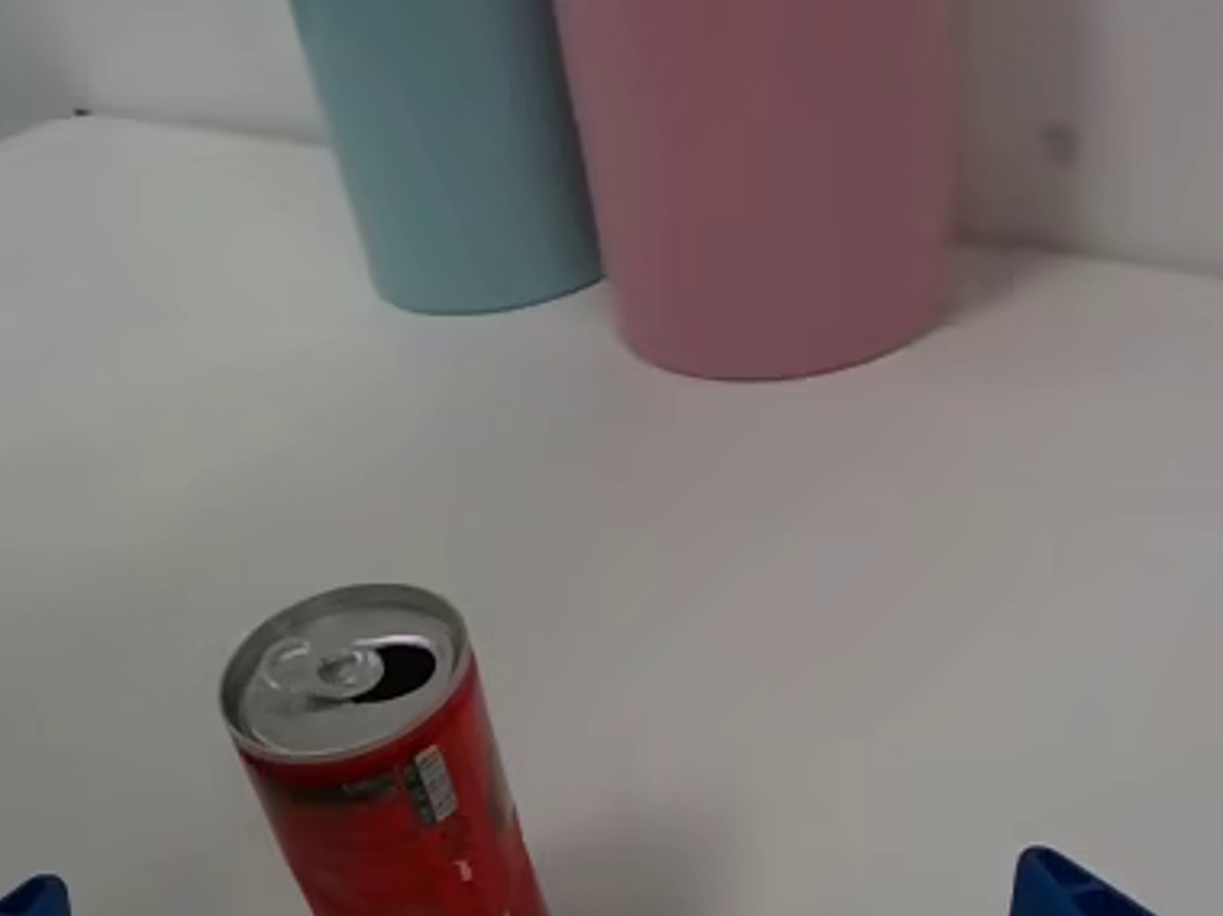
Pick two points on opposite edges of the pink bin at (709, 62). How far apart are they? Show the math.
Real size: about 14.5 cm
Opposite edges: (572, 90), (952, 14)
Size in pixels = sqrt((952 - 572)^2 + (90 - 14)^2) = 388 px
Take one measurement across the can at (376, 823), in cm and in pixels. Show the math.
Real size: about 4.8 cm
Opposite edges: (284, 854), (505, 781)
Size in pixels = sqrt((505 - 284)^2 + (854 - 781)^2) = 233 px
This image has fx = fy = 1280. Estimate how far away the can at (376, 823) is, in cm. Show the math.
Distance = focal length * real size / size in pixels = 1280 * 4.8 / 233 = 26.4 cm
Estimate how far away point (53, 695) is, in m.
0.439
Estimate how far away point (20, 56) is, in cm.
114.8
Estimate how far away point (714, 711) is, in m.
0.374
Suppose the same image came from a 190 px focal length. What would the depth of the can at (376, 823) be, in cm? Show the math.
Distance = focal length * real size / size in pixels = 190 * 4.8 / 233 = 3.9 cm
